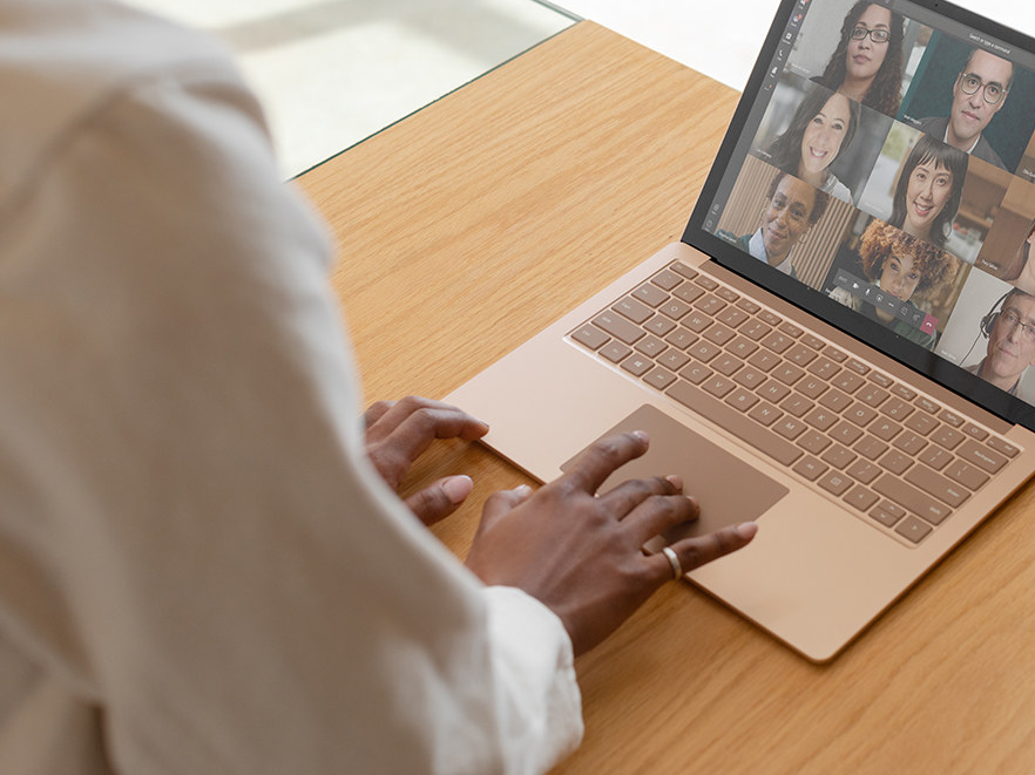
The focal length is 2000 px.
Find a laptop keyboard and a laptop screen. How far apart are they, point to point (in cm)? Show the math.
Laptop keyboard: pixel (797, 401), depth ≈ 118.5 cm
Laptop screen: pixel (946, 189), depth ≈ 118.6 cm
Offset in the image plane ≈ 15.4 cm
Depth offset = 118.6 - 118.5 = 0.1 cm
Total distance = √(offset in the image plane² + depth offset²) = √(15.4² + 0.1²) = 15.4 cm
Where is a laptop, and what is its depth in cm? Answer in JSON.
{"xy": [865, 296], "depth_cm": 121.7}
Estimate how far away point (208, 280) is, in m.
0.737
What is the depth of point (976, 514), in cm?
112.7
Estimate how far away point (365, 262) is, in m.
1.291
